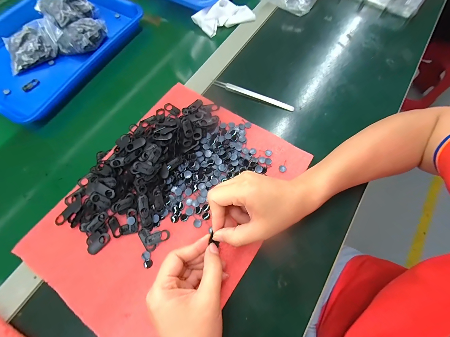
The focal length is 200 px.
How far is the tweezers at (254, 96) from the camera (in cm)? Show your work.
Opposite edges: (214, 81), (294, 109)
True span across the line of sight ~ 14.9 cm
Apparent span = sqrt((294 - 214)**2 + (109 - 81)**2) = 85 px
Distance from the camera = focal length * true span / apparent span = 200 * 14.9 / 85 = 35.1 cm
